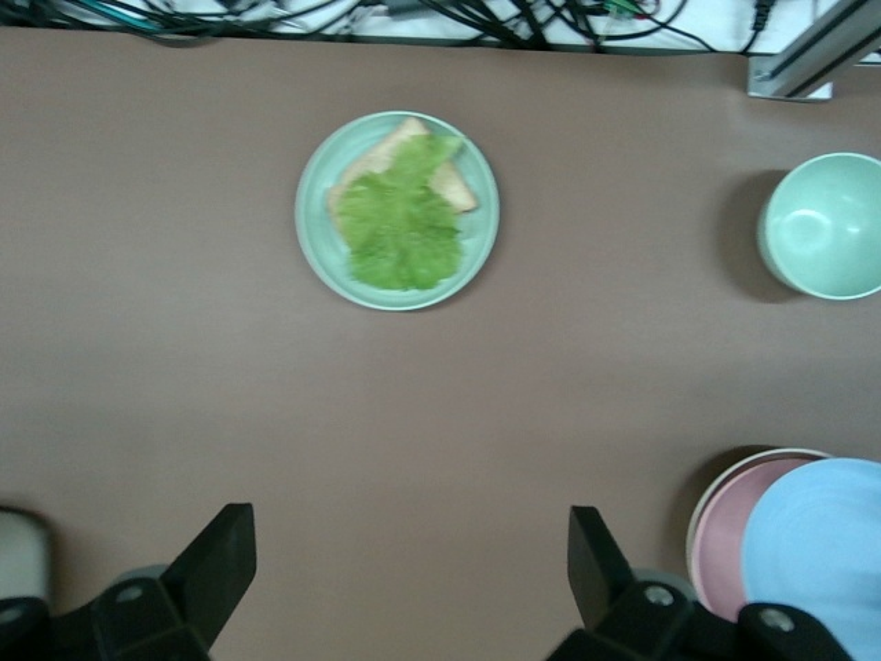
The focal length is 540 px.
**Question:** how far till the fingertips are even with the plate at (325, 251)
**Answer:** The axial distance from the jaws to the plate at (325, 251) is 0.394 meters.

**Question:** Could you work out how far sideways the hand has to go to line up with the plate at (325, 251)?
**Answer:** The lateral move that lines the hand up with the plate at (325, 251) is 0.113 meters to the left.

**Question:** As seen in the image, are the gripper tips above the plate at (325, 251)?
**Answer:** No.

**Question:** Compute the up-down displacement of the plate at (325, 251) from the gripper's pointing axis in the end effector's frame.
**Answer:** According to the wrist camera, the plate at (325, 251) sits relative to the claw's center line at 0.115 meters up.

